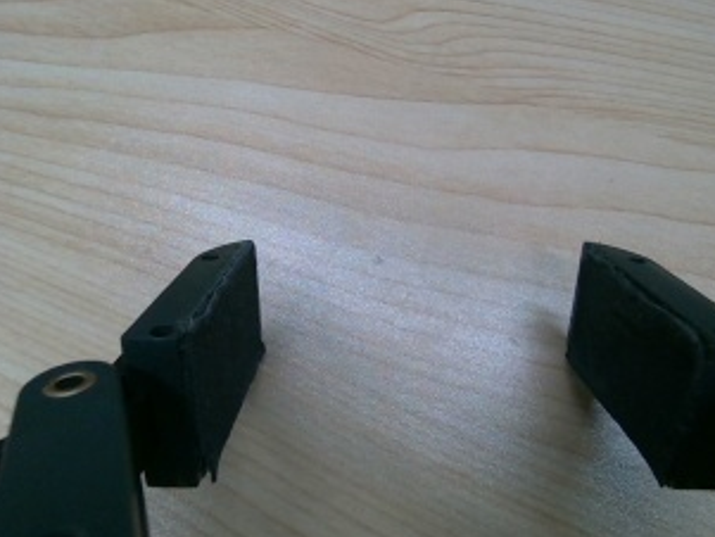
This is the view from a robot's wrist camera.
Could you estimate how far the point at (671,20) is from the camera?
Approx. 0.153 meters.
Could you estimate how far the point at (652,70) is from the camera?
Approx. 0.144 meters.
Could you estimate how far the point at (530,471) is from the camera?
Approx. 0.095 meters.
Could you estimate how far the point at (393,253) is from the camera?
Approx. 0.117 meters.
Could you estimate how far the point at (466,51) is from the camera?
Approx. 0.148 meters.
